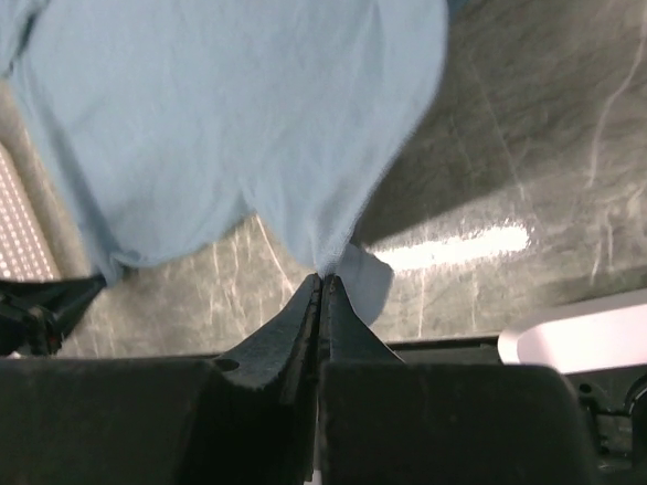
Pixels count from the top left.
Depth reading at the surface at column 174, row 30?
1. 358 millimeters
2. 517 millimeters

1.

Depth reading at the surface at column 506, row 156?
1. 768 millimeters
2. 1365 millimeters
3. 243 millimeters
4. 432 millimeters

3.

Depth reading at the surface at column 504, row 157?
1. 81 millimeters
2. 141 millimeters
3. 244 millimeters
4. 422 millimeters

3.

Depth reading at the surface at column 544, row 202?
1. 238 millimeters
2. 98 millimeters
3. 153 millimeters

1.

